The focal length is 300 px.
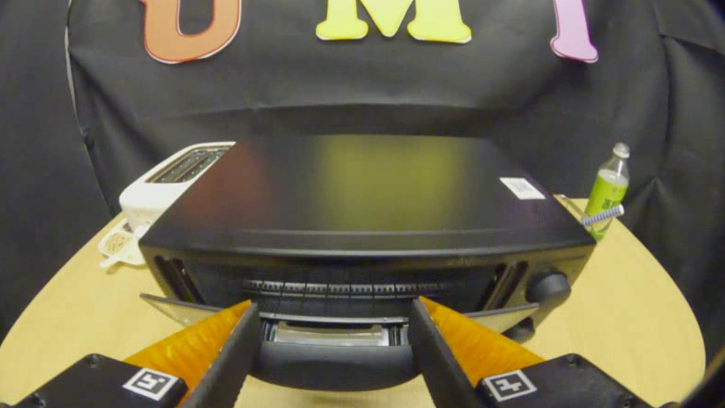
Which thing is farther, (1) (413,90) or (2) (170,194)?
(1) (413,90)

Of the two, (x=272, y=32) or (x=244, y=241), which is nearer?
(x=244, y=241)

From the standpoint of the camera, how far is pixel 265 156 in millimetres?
272

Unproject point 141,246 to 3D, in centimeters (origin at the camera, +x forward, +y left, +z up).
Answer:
(15.1, 14.1, -3.3)

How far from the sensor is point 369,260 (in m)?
0.156

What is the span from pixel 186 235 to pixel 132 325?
0.878 ft

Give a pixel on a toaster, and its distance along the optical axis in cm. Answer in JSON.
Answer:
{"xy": [168, 183], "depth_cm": 28.5}

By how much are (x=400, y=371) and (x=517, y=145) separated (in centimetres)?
66.0

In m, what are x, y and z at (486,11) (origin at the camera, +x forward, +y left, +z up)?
(0.492, -0.294, 0.494)

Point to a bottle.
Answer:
(607, 191)

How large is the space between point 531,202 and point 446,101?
1.493 feet

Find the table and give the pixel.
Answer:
(629, 302)

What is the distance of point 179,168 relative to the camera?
1.054 ft

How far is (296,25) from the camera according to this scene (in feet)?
1.656

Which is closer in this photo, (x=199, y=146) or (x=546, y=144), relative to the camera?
(x=199, y=146)

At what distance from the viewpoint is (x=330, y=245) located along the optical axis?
16.1cm

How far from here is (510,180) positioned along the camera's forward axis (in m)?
0.236

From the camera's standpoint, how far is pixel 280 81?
0.554 m

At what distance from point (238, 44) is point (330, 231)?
58.2 centimetres

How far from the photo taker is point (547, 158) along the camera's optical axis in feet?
2.098
